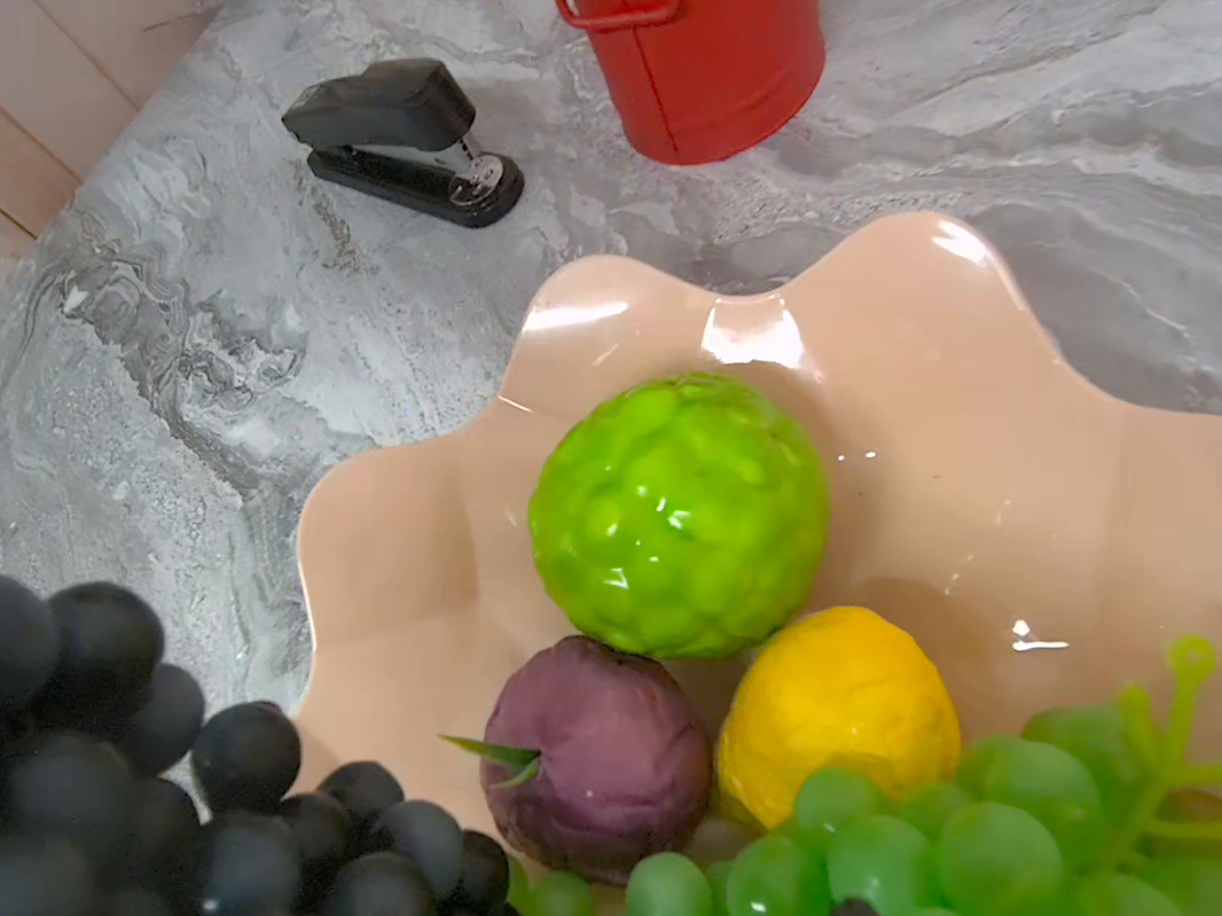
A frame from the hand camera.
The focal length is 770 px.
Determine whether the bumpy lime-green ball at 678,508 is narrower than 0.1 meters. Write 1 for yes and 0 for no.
1

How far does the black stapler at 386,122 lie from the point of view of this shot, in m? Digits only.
0.337

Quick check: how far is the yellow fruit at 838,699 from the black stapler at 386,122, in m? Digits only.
0.301

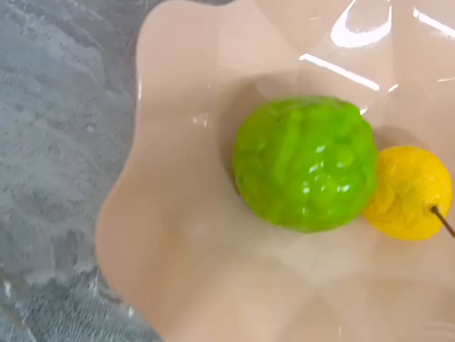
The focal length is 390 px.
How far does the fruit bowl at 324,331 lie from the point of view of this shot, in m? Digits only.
0.219

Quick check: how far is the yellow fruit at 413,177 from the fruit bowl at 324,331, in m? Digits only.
0.093

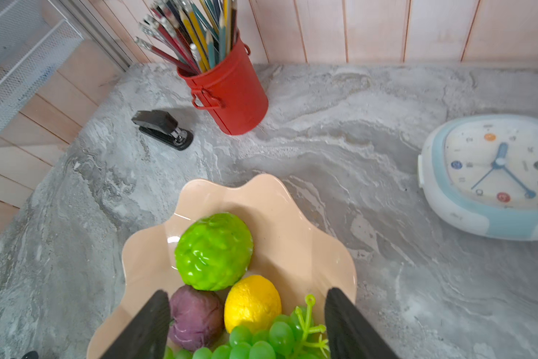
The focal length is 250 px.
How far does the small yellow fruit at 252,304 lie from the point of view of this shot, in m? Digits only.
0.206

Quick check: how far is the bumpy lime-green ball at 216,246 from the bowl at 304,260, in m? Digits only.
0.082

